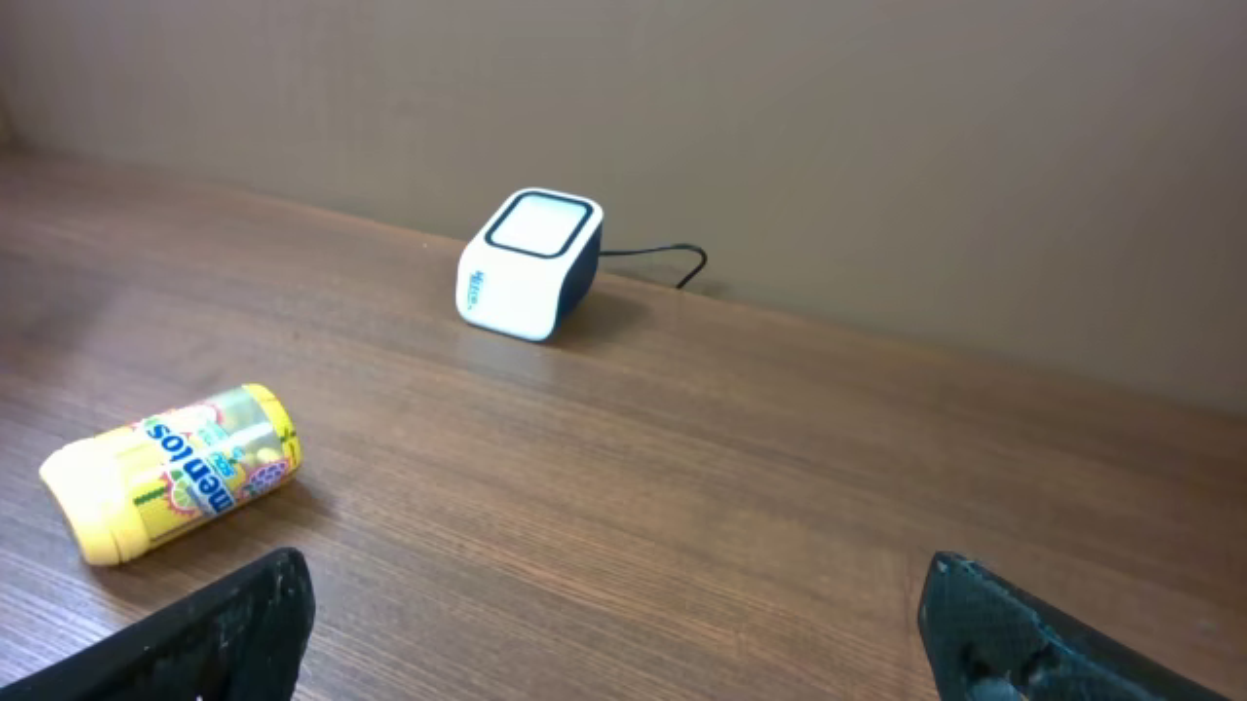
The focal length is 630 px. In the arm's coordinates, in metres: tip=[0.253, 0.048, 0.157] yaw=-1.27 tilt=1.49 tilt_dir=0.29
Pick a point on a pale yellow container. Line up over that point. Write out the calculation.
Pale yellow container: pixel (145, 479)
Spot straight below the gripper: below the image
Gap right in the image ≈ -0.193 m
Gap up in the image ≈ 0.144 m
Image right, in the arm's axes = (cos(yaw), sin(yaw)) = (cos(-1.27), sin(-1.27)) = (0.296, -0.955)
Image up, in the arm's axes = (-sin(yaw), cos(yaw)) = (0.955, 0.296)
Move = gap right * image right + gap up * image up = -0.193 * (0.296, -0.955) + 0.144 * (0.955, 0.296) = (0.080, 0.227) m
Goal = tip + move = (0.253, 0.048) + (0.080, 0.227) = (0.333, 0.275) m
Distance to move = sqrt(0.080^2 + 0.227^2) = 0.241 m
Lined up before moving (within 0.02 m)? 0.241 >= 0.02, so no
